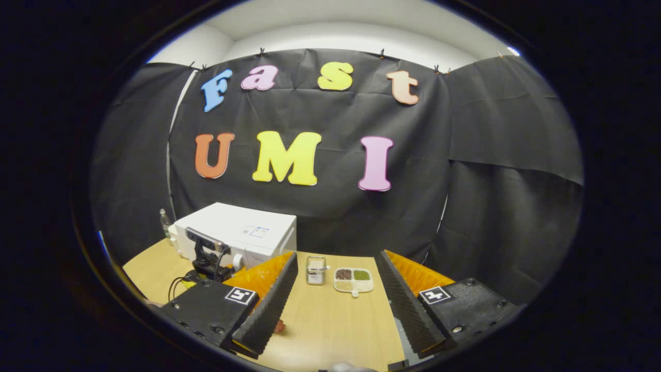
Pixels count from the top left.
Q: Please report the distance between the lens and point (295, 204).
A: 86.8 cm.
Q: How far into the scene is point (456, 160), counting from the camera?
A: 69.0 cm.
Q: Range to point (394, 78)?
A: 66.7 cm.
